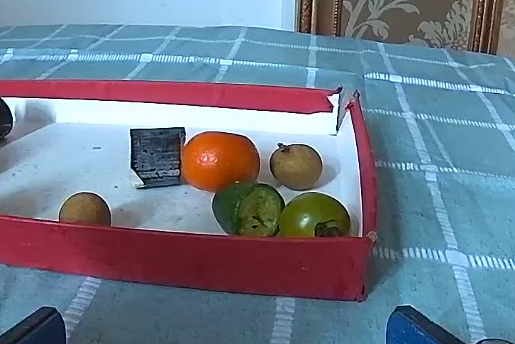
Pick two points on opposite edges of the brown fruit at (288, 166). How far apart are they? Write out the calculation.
Real size ≈ 3.1 cm
Opposite edges: (269, 166), (322, 168)
Apparent size = √((322 − 269)² + (168 − 166)²) = 53 px
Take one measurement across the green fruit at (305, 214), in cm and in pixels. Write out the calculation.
Real size ≈ 3.2 cm
Opposite edges: (281, 214), (348, 214)
Apparent size = 348 − 281 = 67 px
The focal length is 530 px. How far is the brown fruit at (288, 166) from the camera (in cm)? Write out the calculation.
Distance = focal length × real size ÷ apparent size = 530 × 3.1 ÷ 53 = 31.0 cm
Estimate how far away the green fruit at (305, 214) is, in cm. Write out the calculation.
Distance = focal length × real size ÷ apparent size = 530 × 3.2 ÷ 67 = 25.3 cm
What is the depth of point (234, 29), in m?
0.688
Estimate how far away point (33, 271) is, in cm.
24.7
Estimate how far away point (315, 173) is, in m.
0.312
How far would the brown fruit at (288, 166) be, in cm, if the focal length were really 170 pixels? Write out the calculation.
Distance = focal length × real size ÷ apparent size = 170 × 3.1 ÷ 53 = 9.9 cm
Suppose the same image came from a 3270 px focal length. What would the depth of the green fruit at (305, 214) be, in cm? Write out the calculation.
Distance = focal length × real size ÷ apparent size = 3270 × 3.2 ÷ 67 = 156.2 cm
